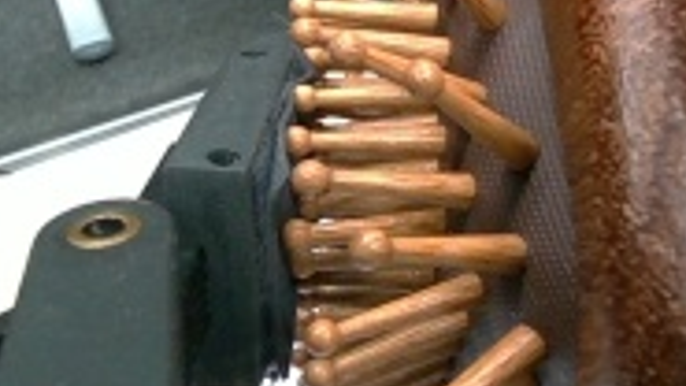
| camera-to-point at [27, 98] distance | 1312 millimeters |
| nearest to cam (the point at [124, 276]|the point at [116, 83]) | The point at [124, 276] |
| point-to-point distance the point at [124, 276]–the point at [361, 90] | 37 millimeters |
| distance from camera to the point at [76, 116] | 1284 millimeters |
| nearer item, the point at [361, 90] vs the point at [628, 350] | The point at [628, 350] |
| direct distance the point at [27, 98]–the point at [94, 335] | 1346 millimeters |
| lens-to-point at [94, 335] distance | 65 millimeters |
